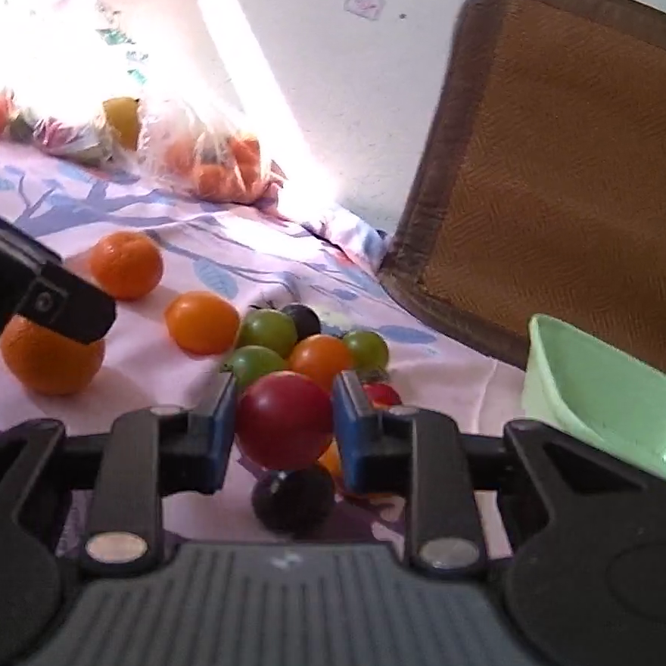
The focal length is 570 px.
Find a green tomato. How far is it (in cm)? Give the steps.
Pixel: (267, 329)
Opposite edges: (241, 324), (297, 338)
Size in the image = sqrt((297 - 241)**2 + (338 - 324)**2) = 58 px
True size ~ 2.8 cm
Distance = focal length * true size / size in the image = 570 * 2.8 / 58 = 27.5 cm
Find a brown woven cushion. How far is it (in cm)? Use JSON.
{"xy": [625, 175], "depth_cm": 41.6}
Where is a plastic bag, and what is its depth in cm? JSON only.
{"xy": [200, 151], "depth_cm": 47.5}
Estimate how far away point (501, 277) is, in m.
0.47
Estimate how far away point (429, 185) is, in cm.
49.6
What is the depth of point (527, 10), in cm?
42.1
